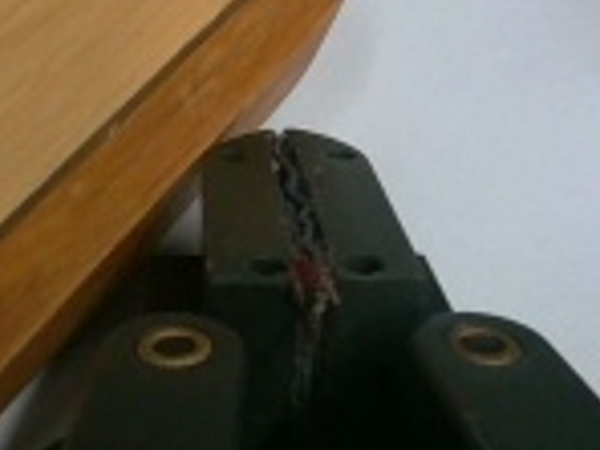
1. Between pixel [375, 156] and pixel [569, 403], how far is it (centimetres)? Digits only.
6.5
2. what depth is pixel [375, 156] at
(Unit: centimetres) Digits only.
12.8
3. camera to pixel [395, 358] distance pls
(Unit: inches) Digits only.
3.1
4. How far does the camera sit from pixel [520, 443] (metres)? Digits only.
0.063
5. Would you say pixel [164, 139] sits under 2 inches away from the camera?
No
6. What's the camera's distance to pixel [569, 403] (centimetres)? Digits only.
6.8
